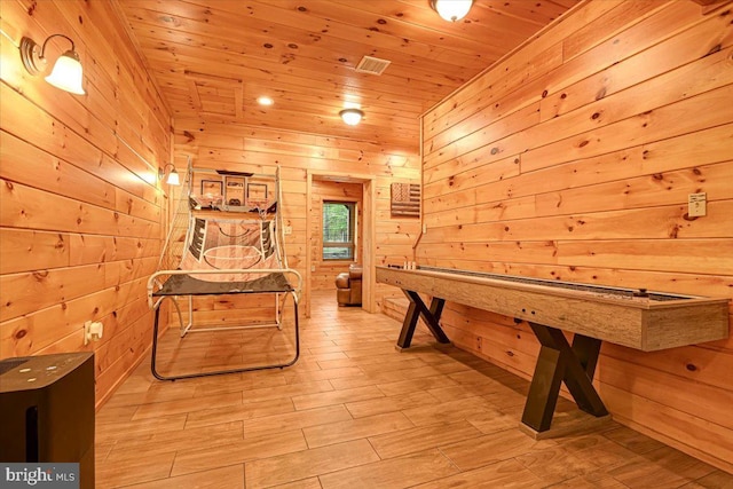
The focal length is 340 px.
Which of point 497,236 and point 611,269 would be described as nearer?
point 611,269

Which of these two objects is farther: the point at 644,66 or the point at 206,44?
the point at 206,44

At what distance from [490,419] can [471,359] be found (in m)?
1.02

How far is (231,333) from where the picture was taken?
3.71 meters

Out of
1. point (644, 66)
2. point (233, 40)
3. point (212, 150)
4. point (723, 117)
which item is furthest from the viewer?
point (212, 150)

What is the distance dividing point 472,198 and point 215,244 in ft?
8.27

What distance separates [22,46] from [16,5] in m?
0.14

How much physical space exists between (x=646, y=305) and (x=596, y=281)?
0.78m

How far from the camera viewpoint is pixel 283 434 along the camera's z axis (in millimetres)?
1729

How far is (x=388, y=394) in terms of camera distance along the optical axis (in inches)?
86.3

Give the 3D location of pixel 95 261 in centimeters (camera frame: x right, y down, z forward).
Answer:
(-157, 10, 198)

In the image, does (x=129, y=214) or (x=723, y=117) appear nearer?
(x=723, y=117)

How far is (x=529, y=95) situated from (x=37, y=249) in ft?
9.61

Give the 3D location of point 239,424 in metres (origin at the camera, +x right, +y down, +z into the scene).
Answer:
(-0.68, 0.96, 1.83)

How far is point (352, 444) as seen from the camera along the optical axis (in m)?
1.64

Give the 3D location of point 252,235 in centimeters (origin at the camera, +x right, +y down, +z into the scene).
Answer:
(-122, -10, 364)

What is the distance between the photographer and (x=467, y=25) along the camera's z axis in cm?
231

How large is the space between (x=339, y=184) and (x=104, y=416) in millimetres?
6384

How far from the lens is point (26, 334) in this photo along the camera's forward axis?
4.48 ft

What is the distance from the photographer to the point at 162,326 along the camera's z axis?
11.9 feet

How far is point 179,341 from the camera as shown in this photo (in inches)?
133

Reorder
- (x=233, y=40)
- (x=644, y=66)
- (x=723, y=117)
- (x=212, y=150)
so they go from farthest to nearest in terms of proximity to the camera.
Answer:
1. (x=212, y=150)
2. (x=233, y=40)
3. (x=644, y=66)
4. (x=723, y=117)

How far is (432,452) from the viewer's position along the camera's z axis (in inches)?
61.9
